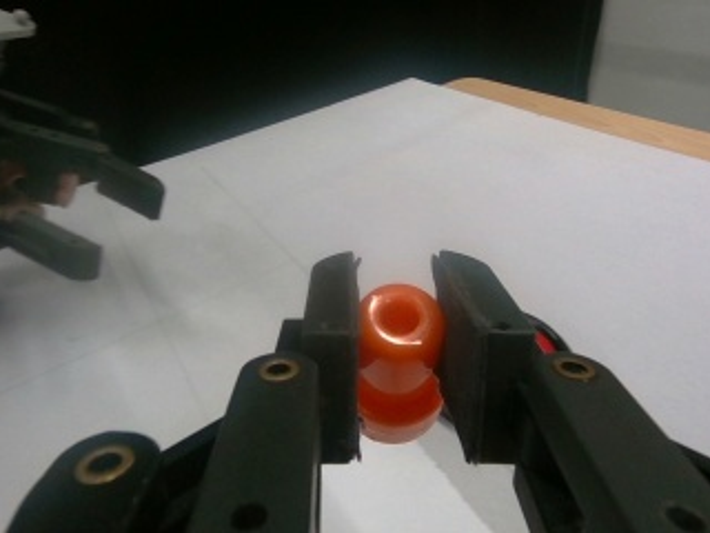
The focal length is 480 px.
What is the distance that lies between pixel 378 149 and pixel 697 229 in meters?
0.255

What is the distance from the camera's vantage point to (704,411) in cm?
19.7

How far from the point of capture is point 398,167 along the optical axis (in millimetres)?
409

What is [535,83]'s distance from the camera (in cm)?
133.5

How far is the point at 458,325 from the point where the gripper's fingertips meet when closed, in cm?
3.0

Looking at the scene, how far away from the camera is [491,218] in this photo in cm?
33.1

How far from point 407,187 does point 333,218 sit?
0.068 meters

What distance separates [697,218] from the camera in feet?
0.992

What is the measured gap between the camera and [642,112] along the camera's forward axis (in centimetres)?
153.6

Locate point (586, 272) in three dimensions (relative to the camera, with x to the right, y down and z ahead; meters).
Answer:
(0.133, 0.003, 0.275)

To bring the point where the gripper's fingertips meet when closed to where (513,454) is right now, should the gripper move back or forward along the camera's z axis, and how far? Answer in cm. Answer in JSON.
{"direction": "back", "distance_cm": 3.4}

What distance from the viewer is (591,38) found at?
1483 millimetres

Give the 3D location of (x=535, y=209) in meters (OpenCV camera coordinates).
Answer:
(0.125, -0.039, 0.334)

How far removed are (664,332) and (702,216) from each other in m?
0.118

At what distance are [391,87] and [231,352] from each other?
0.422 meters

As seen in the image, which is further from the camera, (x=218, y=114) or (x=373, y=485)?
(x=218, y=114)

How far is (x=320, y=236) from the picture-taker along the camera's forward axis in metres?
0.340

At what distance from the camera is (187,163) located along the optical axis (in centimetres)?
46.4

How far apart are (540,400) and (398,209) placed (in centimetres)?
29.6

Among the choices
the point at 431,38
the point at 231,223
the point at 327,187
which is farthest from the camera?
the point at 431,38

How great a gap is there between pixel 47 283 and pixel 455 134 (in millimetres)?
356

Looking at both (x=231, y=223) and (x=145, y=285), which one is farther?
(x=231, y=223)

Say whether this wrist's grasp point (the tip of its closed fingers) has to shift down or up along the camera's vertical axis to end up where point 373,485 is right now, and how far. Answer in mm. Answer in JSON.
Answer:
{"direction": "down", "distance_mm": 78}

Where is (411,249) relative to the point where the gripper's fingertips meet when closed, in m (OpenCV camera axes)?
(0.028, -0.019, 0.202)

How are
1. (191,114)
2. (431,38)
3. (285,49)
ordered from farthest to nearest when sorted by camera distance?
(431,38)
(285,49)
(191,114)

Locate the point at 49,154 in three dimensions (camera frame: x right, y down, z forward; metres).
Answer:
(-0.166, -0.061, 0.260)
